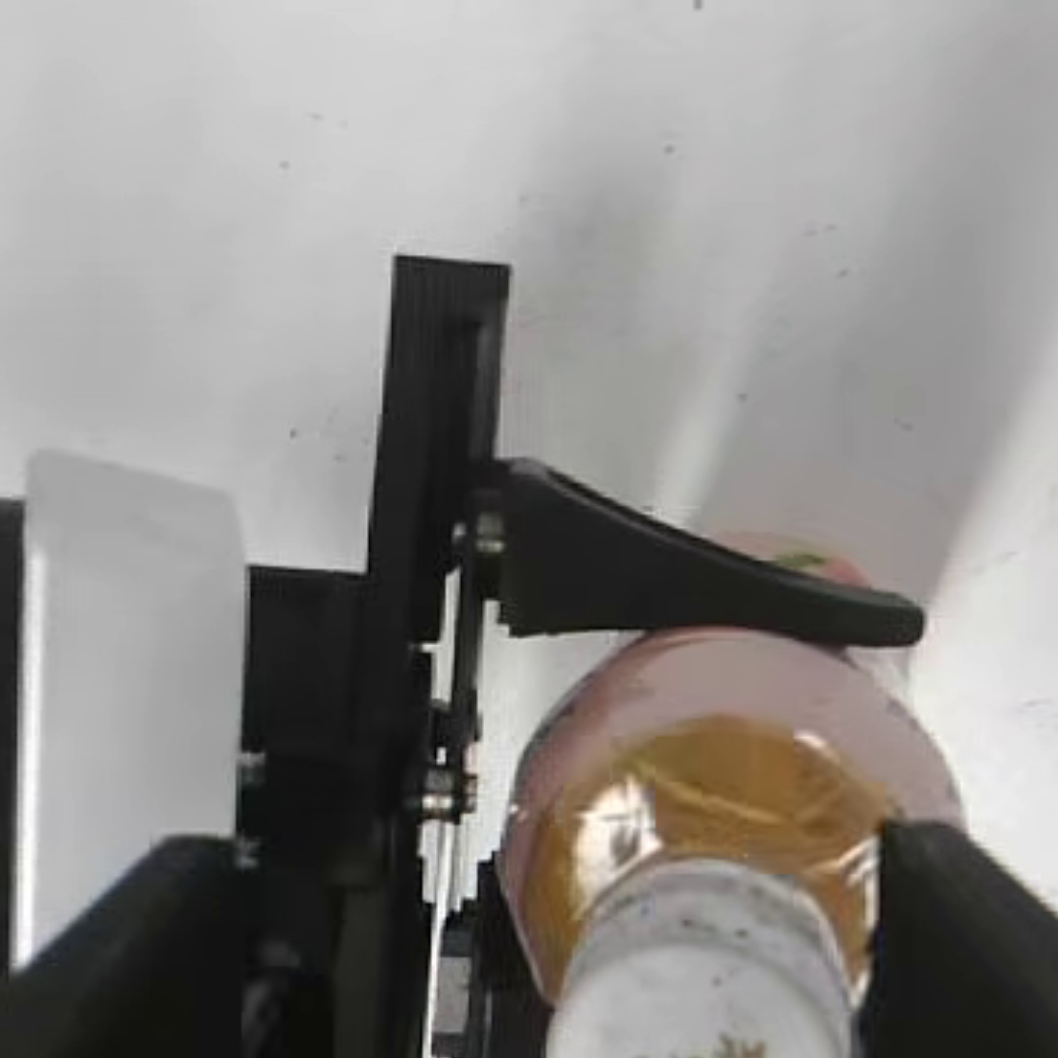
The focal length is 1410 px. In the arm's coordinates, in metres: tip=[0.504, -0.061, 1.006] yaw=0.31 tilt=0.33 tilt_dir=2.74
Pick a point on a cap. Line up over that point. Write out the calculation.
Cap: pixel (700, 1027)
Going straight down, the gripper lands at: (670, 740)
Error right in the image ≈ 0.011 m
Error up in the image ≈ -0.015 m
Image right, in the arm's axes = (cos(yaw), sin(yaw)) = (cos(0.31), sin(0.31)) = (0.952, 0.305)
Image up, in the arm's axes = (-sin(yaw), cos(yaw)) = (-0.305, 0.952)
Move = error right * image right + error up * image up = 0.011 * (0.952, 0.305) + (-0.015) * (-0.305, 0.952) = (0.015, -0.011) m
Goal = tip + move = (0.504, -0.061) + (0.015, -0.011) = (0.519, -0.072) m
Length of the move = sqrt(0.015^2 + (-0.011)^2) = 0.019 m
Already lined up (within 0.02 m)? 0.019 < 0.02, so yes
